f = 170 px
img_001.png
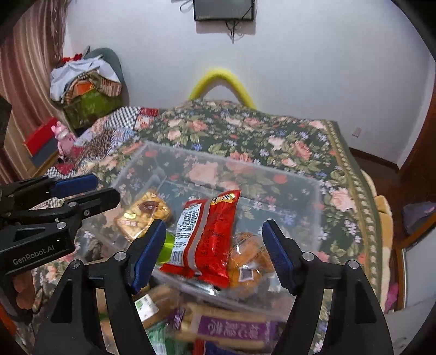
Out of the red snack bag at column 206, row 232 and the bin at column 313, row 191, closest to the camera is the red snack bag.
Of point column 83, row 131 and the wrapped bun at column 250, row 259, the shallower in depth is the wrapped bun at column 250, row 259.
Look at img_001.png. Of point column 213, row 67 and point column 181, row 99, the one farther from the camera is point column 181, row 99.
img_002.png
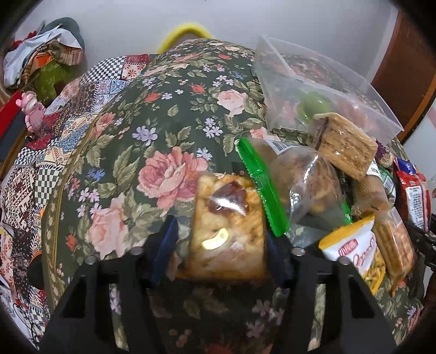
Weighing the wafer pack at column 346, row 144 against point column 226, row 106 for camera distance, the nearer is the wafer pack at column 346, row 144.
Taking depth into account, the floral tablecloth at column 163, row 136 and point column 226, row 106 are 86 millimetres apart.
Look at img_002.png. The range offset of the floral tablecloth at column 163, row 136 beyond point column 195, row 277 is 72 millimetres.
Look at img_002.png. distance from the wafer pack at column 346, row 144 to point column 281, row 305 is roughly 127 millimetres
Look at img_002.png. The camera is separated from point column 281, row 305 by 82 millimetres.
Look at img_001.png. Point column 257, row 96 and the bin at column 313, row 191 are 1161 millimetres apart.
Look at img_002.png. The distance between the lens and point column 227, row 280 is 86 millimetres.
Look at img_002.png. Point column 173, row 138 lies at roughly 158 millimetres from the camera.
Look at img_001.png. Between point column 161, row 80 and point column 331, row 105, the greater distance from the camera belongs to point column 161, row 80.
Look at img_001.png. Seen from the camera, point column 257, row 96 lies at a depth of 1133 millimetres.
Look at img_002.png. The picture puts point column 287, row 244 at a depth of 82 millimetres.
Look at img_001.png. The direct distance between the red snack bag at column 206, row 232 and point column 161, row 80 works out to 1396 millimetres.
